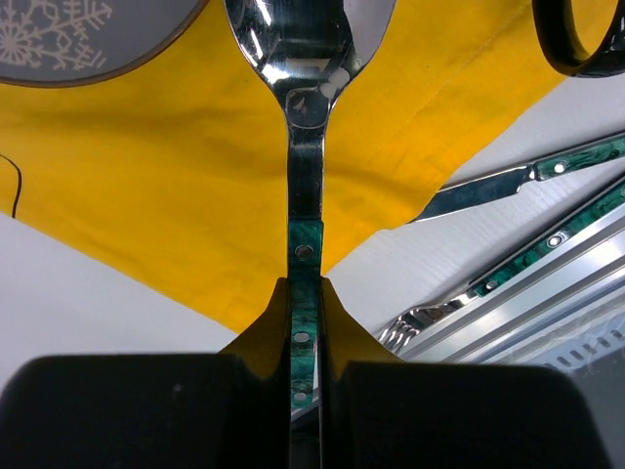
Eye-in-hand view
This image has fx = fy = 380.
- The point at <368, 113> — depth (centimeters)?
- Approx. 19 cm.
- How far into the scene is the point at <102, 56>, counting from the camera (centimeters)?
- Approx. 17 cm.
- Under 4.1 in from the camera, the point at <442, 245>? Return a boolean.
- False
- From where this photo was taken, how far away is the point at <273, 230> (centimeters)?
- Approx. 24 cm.
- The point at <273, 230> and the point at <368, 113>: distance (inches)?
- Approx. 4 in.
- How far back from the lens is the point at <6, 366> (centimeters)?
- Approx. 35 cm.
